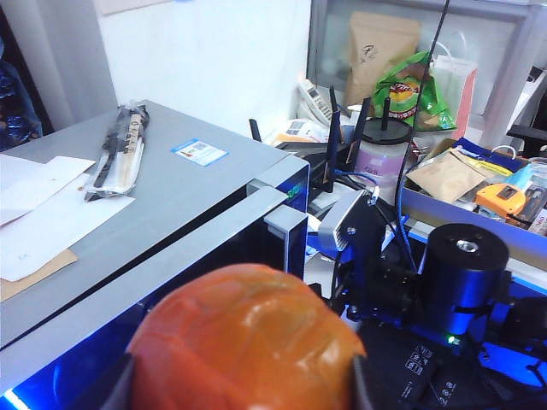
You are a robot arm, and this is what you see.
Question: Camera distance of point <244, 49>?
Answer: 89.6 centimetres

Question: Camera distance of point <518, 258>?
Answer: 72.3 centimetres

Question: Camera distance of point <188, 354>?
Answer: 8.9 centimetres

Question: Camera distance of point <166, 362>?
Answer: 9.0 centimetres

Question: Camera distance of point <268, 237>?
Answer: 42.2 centimetres

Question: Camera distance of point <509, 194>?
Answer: 78.2 centimetres

